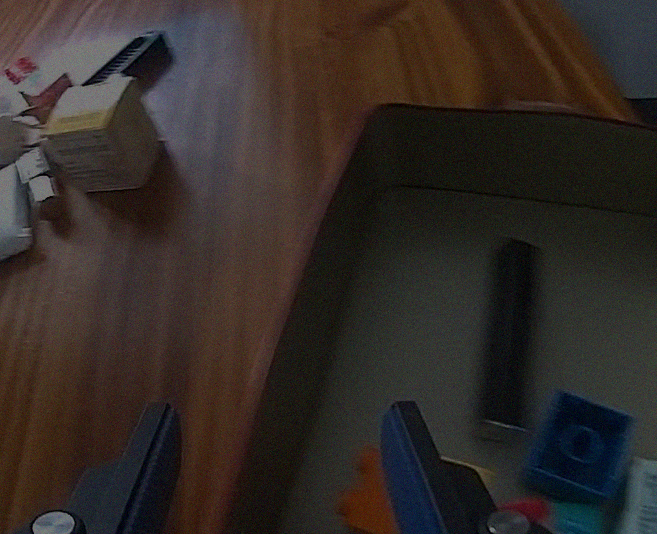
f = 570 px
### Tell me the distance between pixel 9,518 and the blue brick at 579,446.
Approximately 9.4 inches.

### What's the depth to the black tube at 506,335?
Its depth is about 8.2 inches.

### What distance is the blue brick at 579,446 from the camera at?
Estimated at 7.0 inches.

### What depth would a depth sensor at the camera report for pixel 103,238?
It's 11.8 inches away.

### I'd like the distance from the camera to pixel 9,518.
It's 8.3 inches away.

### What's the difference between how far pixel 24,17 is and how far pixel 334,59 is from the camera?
Roughly 6.8 inches farther from the camera.

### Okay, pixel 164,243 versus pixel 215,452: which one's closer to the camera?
That's pixel 215,452.

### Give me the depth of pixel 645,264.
It's 9.2 inches away.

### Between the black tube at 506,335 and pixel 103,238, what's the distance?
It comes to 8.6 inches.

